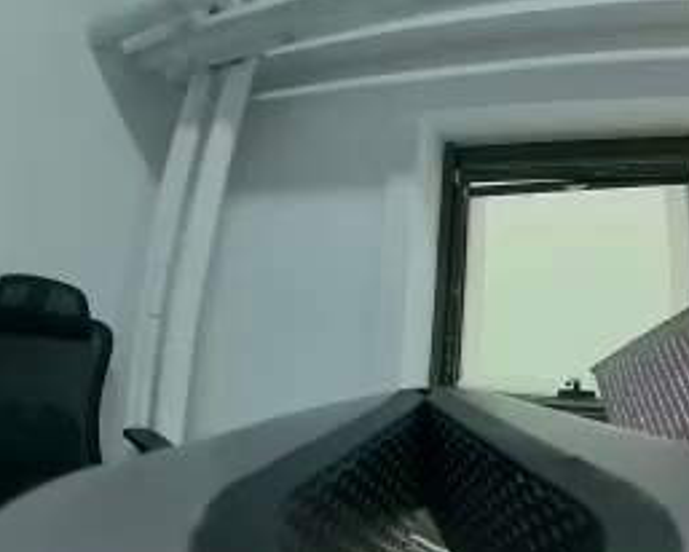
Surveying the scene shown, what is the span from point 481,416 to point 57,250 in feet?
5.37

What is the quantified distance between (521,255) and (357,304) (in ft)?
1.97

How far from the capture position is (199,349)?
151.3 cm

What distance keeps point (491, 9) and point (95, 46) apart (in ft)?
4.80

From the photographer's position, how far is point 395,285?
45.08 inches

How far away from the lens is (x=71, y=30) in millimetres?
1228

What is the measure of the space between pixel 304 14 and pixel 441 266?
3.019 feet

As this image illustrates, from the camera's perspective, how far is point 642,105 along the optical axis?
0.87 meters

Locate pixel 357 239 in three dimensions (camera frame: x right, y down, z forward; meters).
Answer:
(0.039, -0.110, 1.242)

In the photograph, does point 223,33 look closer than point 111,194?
Yes

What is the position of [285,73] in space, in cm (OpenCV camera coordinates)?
(-25.7, -78.8, 147.9)

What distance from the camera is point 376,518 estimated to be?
94mm

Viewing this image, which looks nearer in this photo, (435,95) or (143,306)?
(435,95)

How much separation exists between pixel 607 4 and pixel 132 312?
1990 millimetres

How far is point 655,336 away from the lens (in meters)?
0.18

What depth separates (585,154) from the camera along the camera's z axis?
3.798 feet

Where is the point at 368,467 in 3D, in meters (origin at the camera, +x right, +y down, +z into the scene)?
(0.004, 0.044, 0.091)

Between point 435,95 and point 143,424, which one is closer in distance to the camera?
point 435,95

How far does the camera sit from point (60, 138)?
50.86 inches

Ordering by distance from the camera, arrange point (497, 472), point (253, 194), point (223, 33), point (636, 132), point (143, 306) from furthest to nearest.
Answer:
point (253, 194) → point (143, 306) → point (223, 33) → point (636, 132) → point (497, 472)

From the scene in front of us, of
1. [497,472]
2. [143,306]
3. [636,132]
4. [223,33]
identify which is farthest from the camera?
[143,306]

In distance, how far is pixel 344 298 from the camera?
124.0 cm

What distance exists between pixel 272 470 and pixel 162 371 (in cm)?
132.2
